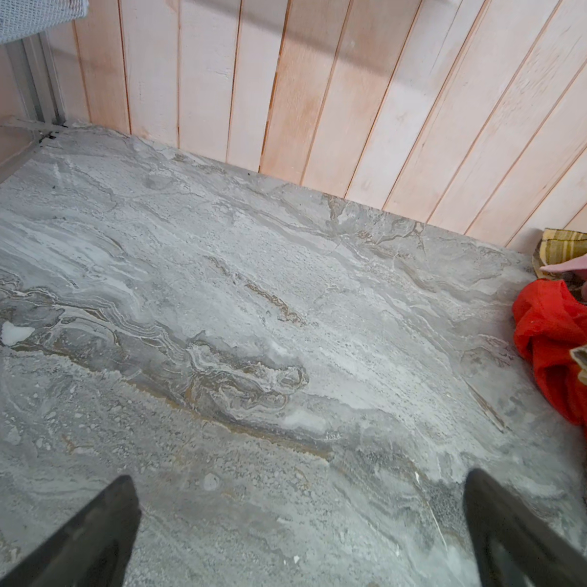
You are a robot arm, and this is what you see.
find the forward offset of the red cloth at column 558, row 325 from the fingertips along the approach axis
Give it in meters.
Around 0.230m
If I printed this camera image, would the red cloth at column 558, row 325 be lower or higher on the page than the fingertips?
Higher
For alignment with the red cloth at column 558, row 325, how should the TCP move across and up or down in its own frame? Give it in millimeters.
272mm right, then 85mm down
